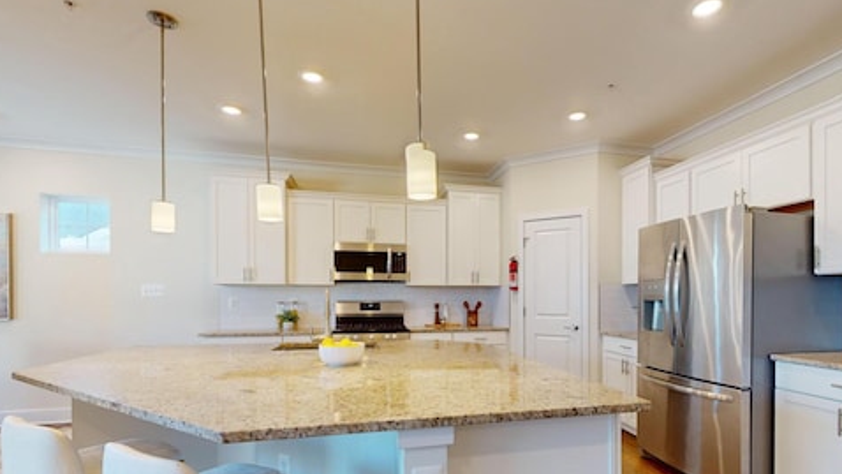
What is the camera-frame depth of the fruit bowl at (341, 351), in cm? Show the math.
Opposite edges: (318, 353), (363, 354)
True size across the line of sight ≈ 21.4 cm
Size in pixels = √((363 − 318)² + (354 − 353)²) = 45 px
Focal length ≈ 450 px
Depth = focal length × true size ÷ size in pixels = 450 × 21.4 ÷ 45 = 214.0 cm
